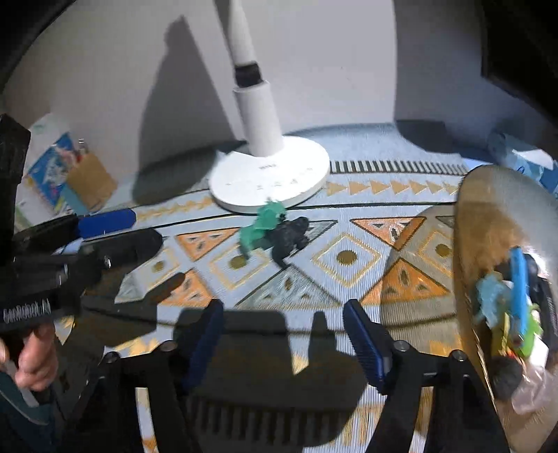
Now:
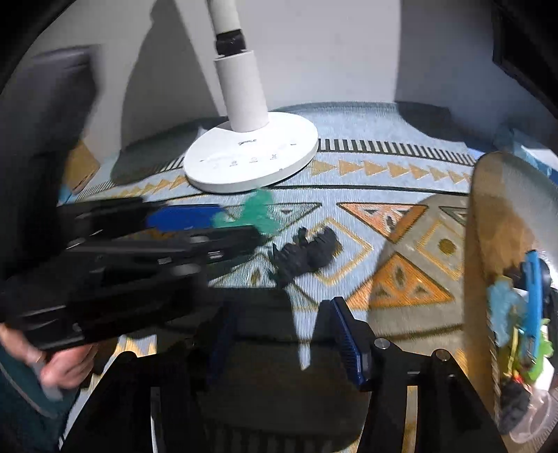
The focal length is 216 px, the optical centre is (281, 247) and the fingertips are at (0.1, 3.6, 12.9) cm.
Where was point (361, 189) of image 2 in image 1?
[369, 206]
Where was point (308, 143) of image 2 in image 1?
[322, 168]
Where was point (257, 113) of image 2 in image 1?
[274, 139]
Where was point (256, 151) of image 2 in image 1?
[277, 175]
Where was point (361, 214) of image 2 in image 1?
[371, 228]
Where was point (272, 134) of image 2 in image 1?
[289, 159]
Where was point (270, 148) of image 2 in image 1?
[290, 173]
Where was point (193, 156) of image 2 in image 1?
[219, 180]
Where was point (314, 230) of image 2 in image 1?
[332, 243]
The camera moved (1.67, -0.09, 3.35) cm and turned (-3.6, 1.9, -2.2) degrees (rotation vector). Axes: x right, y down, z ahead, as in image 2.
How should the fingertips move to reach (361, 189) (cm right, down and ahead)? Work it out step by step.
In image 1: (369, 206)
Lens distortion: small
With the camera's turn undone = (369, 206) rotated by (3.6, -1.9, 2.2) degrees = (364, 196)
Shift in y = 196 - 189 = 7 px, too small to triangulate
Depth ≈ 17.8 cm
Right of the camera ≈ 7.2 cm
Down from the camera ≈ -5.1 cm
From the fingertips = (right, down, depth) - fingertips = (7.2, -5.1, 17.8) - (0.1, 3.6, 12.9) = (7.1, -8.7, 4.9) cm
Between the fingers? no
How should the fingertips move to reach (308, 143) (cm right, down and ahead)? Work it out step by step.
In image 1: (322, 168)
Lens distortion: too large to triangulate
Depth ≈ 19.8 cm
Right of the camera ≈ 2.7 cm
Down from the camera ≈ -10.4 cm
From the fingertips = (right, down, depth) - fingertips = (2.7, -10.4, 19.8) - (0.1, 3.6, 12.9) = (2.6, -14.0, 6.9) cm
Between the fingers? no
